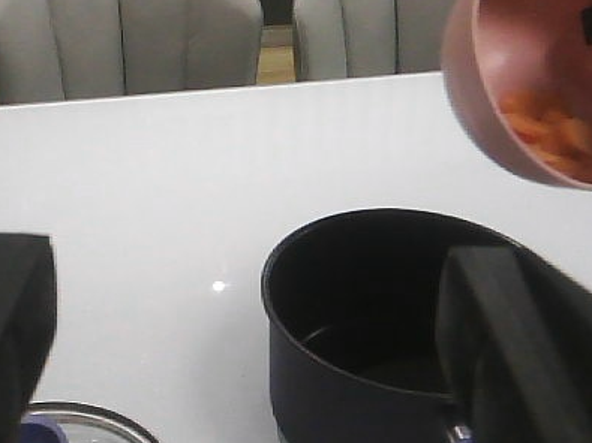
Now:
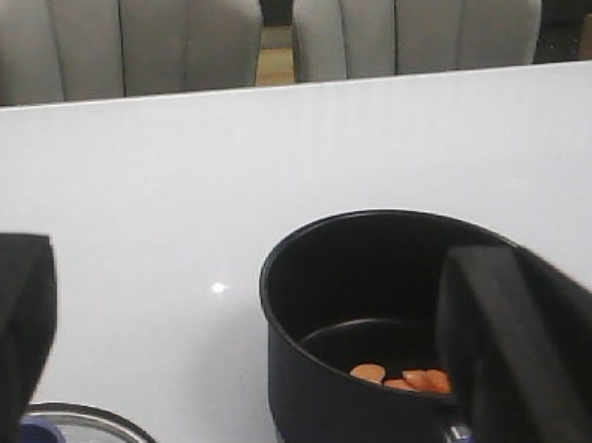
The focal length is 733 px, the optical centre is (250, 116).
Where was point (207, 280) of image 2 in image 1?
[208, 279]
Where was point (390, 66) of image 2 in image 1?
[391, 65]
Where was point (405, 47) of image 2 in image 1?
[406, 45]
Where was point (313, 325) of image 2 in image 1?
[316, 324]
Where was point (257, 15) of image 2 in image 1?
[257, 14]
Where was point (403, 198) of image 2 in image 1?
[405, 196]
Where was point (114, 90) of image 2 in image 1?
[115, 89]
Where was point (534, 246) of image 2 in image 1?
[535, 246]
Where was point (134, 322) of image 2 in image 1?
[135, 321]
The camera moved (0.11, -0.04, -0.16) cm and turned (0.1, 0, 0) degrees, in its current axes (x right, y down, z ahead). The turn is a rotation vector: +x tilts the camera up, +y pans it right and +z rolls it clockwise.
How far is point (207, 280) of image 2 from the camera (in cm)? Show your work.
Match in image 1: (208, 279)
Lens distortion: small
Without the rotation = (208, 279) rotated by (-0.1, 0, 0) degrees = (208, 280)
Parallax in x = 208 - 207 = 1 px, too small to triangulate
Depth ≈ 56.5 cm
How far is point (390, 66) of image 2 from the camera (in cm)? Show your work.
Match in image 1: (391, 65)
Lens distortion: small
Without the rotation = (391, 65) rotated by (-0.1, 0, 0) degrees = (391, 66)
Parallax in x = 391 - 390 = 1 px, too small to triangulate
Depth ≈ 145.6 cm
